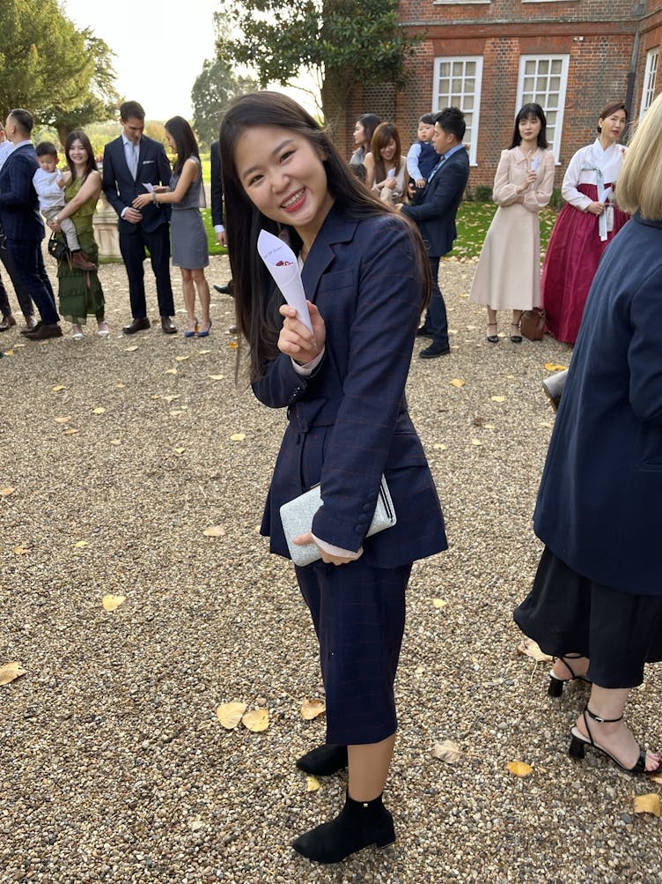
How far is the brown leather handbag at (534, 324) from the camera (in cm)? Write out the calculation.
Edge pixels: (534, 308), (534, 341)
Actual size ≈ 32.6 cm
Size in the image = 341 - 308 = 33 px
Focal length ≈ 670 px
Depth = focal length * actual size / size in the image = 670 * 32.6 / 33 = 661.9 cm
